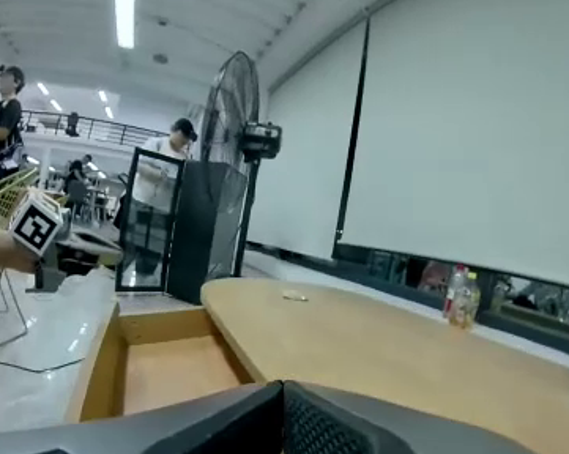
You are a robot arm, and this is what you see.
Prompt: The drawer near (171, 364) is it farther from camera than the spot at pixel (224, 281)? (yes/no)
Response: no

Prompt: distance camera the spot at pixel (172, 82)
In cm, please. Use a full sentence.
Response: The depth of the spot at pixel (172, 82) is 350.8 cm.

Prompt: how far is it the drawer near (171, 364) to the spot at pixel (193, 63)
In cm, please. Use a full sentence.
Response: The distance separating the drawer near (171, 364) and the spot at pixel (193, 63) is roughly 401.7 cm.

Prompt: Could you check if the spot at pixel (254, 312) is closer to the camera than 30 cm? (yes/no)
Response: no

